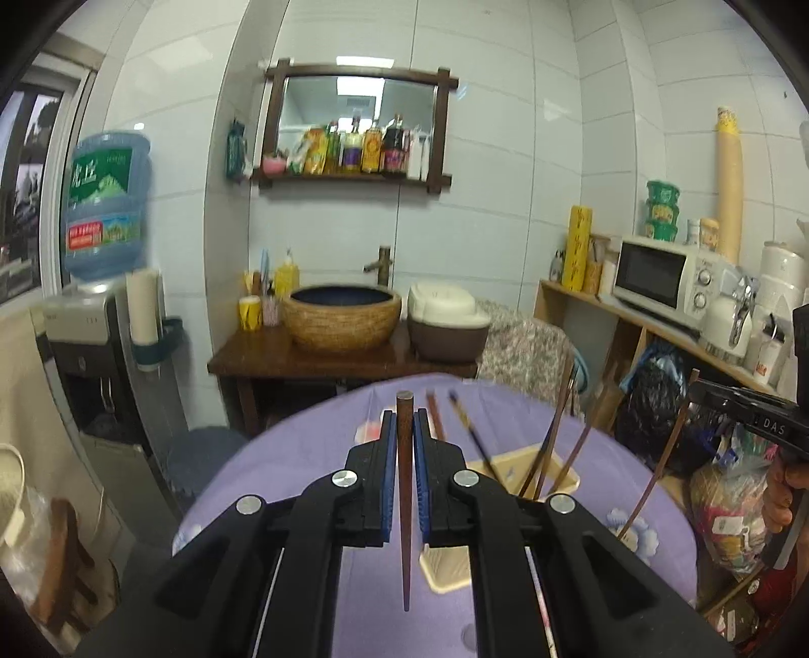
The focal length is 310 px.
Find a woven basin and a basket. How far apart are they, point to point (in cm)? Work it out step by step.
Woven basin: at (324, 318), depth ≈ 81.3 cm
Basket: at (445, 567), depth ≈ 24.9 cm
Gap across the image ≈ 38.4 cm
Depth gap = 81.3 - 24.9 = 56.4 cm
Distance = √(gap across the image² + depth gap²) = √(38.4² + 56.4²) = 68.2 cm
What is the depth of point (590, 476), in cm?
44.6
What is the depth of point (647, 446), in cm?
67.0
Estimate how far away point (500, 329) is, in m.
0.987
